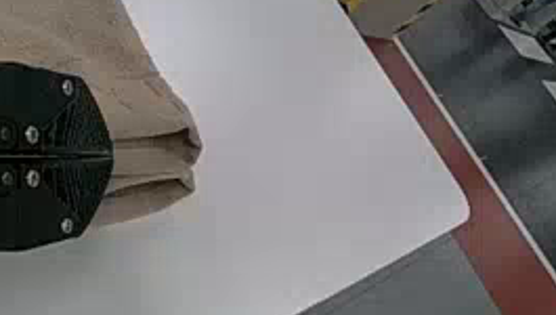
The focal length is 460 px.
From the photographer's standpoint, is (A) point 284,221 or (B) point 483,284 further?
(B) point 483,284

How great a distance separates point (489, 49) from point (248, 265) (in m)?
5.659

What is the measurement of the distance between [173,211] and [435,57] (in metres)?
3.878

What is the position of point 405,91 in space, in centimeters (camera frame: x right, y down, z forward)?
(83.9, -43.5, 301.7)

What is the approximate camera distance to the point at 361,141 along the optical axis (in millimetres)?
488

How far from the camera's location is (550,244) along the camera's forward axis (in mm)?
3132

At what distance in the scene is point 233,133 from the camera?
367 mm

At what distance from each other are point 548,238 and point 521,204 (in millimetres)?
287

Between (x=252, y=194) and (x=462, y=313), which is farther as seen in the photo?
(x=462, y=313)

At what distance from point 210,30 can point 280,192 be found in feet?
0.557

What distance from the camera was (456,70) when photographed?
156.92 inches

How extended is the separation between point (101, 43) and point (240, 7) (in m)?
0.205

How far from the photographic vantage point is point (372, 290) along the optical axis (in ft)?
5.657

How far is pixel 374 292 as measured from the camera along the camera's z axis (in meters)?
1.720

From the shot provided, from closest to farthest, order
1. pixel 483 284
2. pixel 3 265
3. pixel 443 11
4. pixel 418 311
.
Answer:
pixel 3 265
pixel 418 311
pixel 483 284
pixel 443 11

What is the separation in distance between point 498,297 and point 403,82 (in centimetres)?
143.8

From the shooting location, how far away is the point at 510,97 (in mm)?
4636

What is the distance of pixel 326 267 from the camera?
0.352 m

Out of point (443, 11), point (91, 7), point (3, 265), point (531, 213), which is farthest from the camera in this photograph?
point (443, 11)

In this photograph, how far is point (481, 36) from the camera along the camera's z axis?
5.349 m

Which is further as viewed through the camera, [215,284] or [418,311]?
[418,311]

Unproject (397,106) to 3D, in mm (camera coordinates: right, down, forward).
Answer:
(154, -67, 594)

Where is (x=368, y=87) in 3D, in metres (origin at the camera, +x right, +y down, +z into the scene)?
(0.111, -0.087, 0.568)
